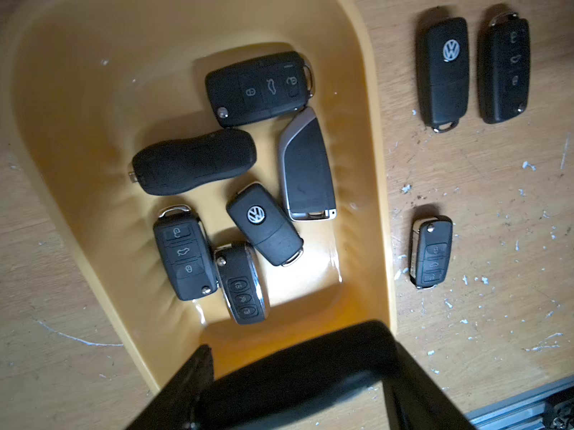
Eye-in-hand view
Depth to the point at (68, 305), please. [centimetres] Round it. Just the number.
20
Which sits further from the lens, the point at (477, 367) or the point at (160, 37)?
point at (477, 367)
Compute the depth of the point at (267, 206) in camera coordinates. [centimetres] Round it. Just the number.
18
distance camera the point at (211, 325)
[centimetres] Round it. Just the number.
22
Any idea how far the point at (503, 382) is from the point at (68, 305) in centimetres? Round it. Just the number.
51
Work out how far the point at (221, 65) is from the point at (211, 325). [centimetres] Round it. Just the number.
19
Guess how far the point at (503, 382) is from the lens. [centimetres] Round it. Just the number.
32
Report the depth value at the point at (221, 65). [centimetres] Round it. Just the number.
16
